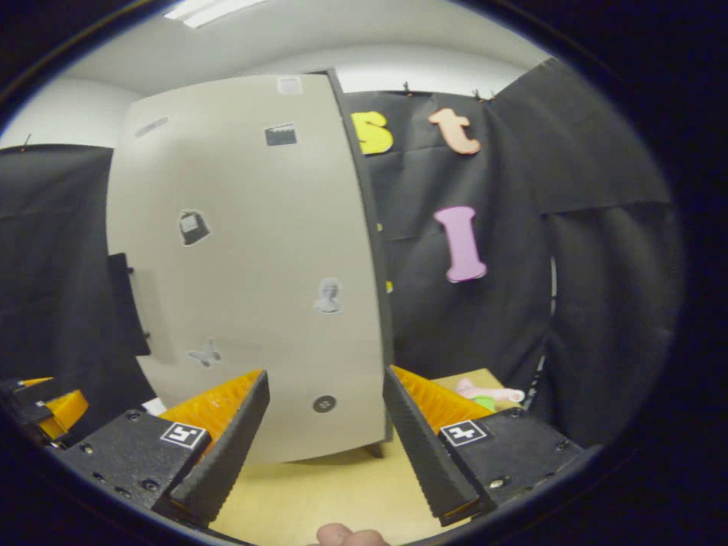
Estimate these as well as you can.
**Question:** From the camera, how far is the surface at x=472, y=290?
**Answer:** About 32.2 in

**Question:** Let me check the distance from the surface at x=400, y=202 to the surface at x=452, y=293.
**Answer:** About 16.6 in

**Question:** Order the surface at x=368, y=449 and the surface at x=400, y=202 by distance to the camera: which is closest?
**Answer:** The surface at x=368, y=449

**Question:** How far is the surface at x=430, y=329 from where the picture was taken?
**Answer:** About 32.4 in

**Question:** Give me the depth of the surface at x=496, y=377.
**Answer:** About 30.7 in

**Question:** Distance of the surface at x=433, y=113 from the lens?
**Answer:** About 35.0 in

